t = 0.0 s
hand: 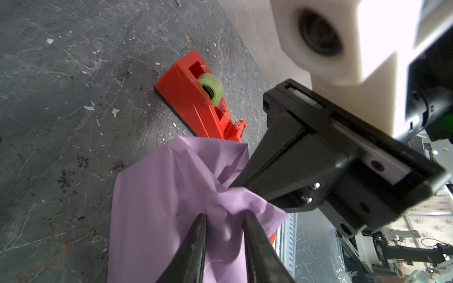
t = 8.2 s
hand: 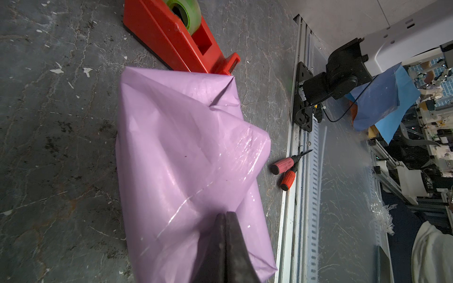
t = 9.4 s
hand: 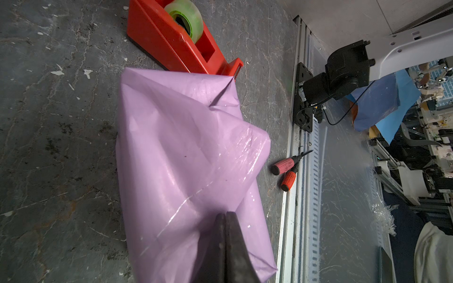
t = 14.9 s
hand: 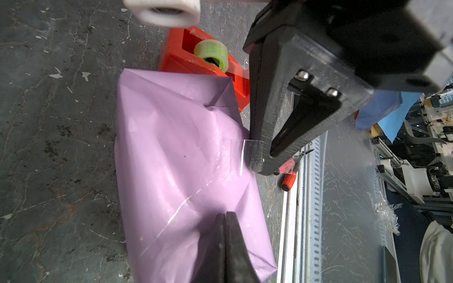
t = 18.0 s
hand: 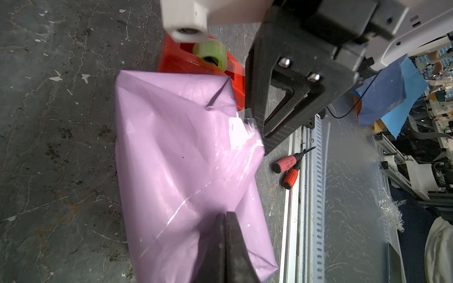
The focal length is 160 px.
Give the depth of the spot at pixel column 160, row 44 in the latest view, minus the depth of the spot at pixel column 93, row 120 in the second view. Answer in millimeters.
69 mm.

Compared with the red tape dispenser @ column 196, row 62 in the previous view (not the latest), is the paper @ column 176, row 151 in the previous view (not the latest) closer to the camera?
Yes.

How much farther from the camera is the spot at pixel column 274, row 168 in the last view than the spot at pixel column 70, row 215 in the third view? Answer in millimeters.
156 mm.

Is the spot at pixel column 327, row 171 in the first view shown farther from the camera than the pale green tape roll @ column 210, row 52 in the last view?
No.

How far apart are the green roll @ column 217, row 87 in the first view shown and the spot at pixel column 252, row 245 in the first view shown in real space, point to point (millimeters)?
200 mm.

